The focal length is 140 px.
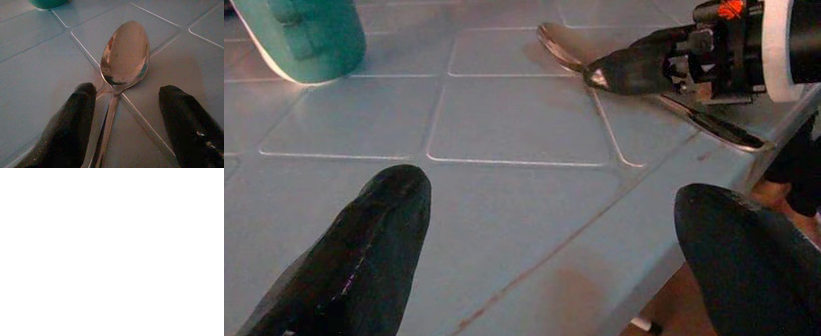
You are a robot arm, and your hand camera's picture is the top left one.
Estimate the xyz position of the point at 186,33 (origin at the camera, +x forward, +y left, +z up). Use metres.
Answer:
(0.148, -0.079, 0.051)

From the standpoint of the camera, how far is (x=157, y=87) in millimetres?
111

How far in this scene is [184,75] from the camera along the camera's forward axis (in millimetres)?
116

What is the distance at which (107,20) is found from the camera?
0.575 feet

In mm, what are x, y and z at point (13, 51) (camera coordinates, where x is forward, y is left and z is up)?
(156, 109, 34)

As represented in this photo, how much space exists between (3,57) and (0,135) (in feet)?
0.296

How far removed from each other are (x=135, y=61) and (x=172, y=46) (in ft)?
0.161

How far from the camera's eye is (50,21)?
188mm

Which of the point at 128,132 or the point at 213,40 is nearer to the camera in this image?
the point at 128,132

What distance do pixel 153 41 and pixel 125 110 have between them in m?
0.082

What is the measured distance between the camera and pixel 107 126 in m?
0.094

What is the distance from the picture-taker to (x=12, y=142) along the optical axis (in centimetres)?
9.4

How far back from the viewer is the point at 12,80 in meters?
0.128

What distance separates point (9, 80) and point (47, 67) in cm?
3.5

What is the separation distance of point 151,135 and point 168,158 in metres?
0.016

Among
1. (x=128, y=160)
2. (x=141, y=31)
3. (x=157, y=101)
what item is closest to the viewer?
(x=128, y=160)

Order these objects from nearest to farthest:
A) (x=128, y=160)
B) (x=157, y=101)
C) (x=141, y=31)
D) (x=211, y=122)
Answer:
1. (x=211, y=122)
2. (x=128, y=160)
3. (x=157, y=101)
4. (x=141, y=31)

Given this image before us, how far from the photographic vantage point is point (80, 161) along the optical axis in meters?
0.071

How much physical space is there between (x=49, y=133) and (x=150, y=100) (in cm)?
7.2

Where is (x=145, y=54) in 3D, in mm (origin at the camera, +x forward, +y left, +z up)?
(118, -28, 23)

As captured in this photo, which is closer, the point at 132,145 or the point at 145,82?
the point at 132,145

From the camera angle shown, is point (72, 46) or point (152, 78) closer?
point (152, 78)

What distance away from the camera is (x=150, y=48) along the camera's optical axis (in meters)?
0.137
